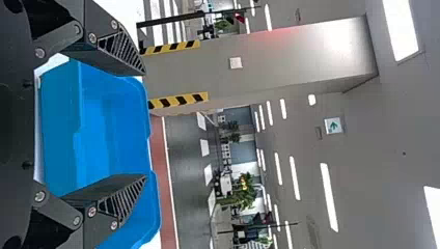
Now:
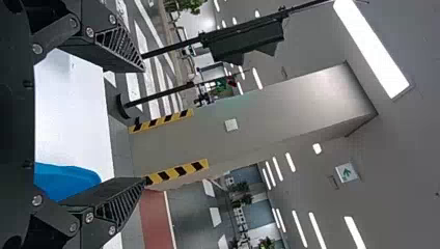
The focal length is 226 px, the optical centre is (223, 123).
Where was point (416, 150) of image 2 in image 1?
[401, 114]
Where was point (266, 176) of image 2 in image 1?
[257, 119]
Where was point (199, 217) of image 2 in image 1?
[190, 146]
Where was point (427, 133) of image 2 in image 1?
[416, 100]
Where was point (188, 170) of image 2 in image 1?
[188, 100]
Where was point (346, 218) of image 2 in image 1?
[321, 165]
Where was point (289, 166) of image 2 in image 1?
[281, 113]
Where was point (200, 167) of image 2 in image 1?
[200, 99]
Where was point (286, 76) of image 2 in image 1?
[300, 20]
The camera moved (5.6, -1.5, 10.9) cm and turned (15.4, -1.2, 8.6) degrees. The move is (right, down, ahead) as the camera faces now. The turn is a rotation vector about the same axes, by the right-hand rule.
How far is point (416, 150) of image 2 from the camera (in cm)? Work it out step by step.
In image 1: (401, 114)
Lens distortion: small
Corrected for the turn = (401, 114) rotated by (-15.4, 1.2, -8.6) degrees = (412, 148)
Parallax in x = 412 - 416 = -4 px, too small to triangulate
Estimated depth ~ 204.9 cm
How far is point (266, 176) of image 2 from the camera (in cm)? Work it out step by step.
In image 1: (257, 119)
Lens distortion: small
Corrected for the turn = (257, 119) rotated by (-15.4, 1.2, -8.6) degrees = (267, 175)
Parallax in x = 267 - 266 = 1 px, too small to triangulate
Estimated depth ~ 955.0 cm
